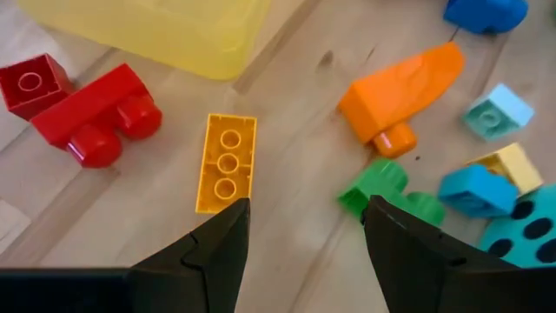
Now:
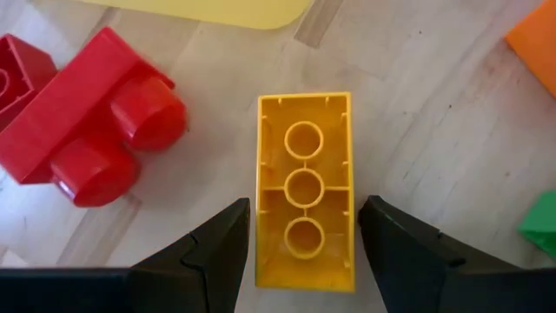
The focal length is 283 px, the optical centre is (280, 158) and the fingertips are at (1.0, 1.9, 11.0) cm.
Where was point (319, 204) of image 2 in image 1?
[235, 172]
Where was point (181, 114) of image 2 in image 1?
[159, 119]
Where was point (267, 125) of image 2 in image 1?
[211, 129]
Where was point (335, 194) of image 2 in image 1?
[244, 168]
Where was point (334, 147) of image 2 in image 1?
[246, 144]
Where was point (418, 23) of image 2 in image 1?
[299, 91]
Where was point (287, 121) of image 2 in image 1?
[222, 128]
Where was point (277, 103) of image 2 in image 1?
[218, 118]
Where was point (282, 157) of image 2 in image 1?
[218, 147]
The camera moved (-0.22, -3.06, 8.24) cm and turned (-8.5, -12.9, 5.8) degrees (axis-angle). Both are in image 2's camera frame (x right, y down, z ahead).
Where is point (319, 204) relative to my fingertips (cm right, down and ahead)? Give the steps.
In image 1: (235, 172)
Lens distortion: small
Without the rotation = (235, 172) rotated by (8.5, 12.9, -5.8) degrees = (299, 131)
Shift in y = 131 - 204 = -73 px
Pixels from centre = 131 - 158 = -27 px
Depth = (focal length * move down - pixels from centre * move ahead) / shift = (283 * (-3.06) - (-27) * 8.24) / (-73) = (-865.98 - (-222.48)) / (-73) = -643.5 / (-73) = 8.8 cm
Right of the camera = (x - centre x) * depth / focal length = (319 - 280) * 8.8 / 283 = 1.2 cm
Down from the camera = (y - centre y) * depth / focal length = (204 - 158) * 8.8 / 283 = 1.4 cm
From the fingertips = (right, down, depth) - fingertips = (1.2, 1.4, 8.8) - (1.0, 1.9, 11.0) = (0.2, -0.5, -2.2) cm
Between the fingers? maybe
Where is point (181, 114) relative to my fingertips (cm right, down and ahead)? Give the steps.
In image 1: (159, 119)
Lens distortion: small
Without the rotation = (159, 119) rotated by (8.5, 12.9, -5.8) degrees = (221, 88)
Shift in x = 221 - 181 = 40 px
Pixels from centre = 221 - 280 = -59 px
Depth = (focal length * move right - pixels from centre * move ahead) / shift = (283 * (-0.22) - (-59) * 8.24) / 40 = (-62.26 - (-486.16)) / 40 = 423.9 / 40 = 10.6 cm
Right of the camera = (x - centre x) * depth / focal length = (181 - 280) * 10.6 / 283 = -3.7 cm
Down from the camera = (y - centre y) * depth / focal length = (114 - 158) * 10.6 / 283 = -1.6 cm
From the fingertips = (right, down, depth) - fingertips = (-3.7, -1.6, 10.6) - (1.0, 1.9, 11.0) = (-4.7, -3.5, -0.4) cm
Between the fingers? no
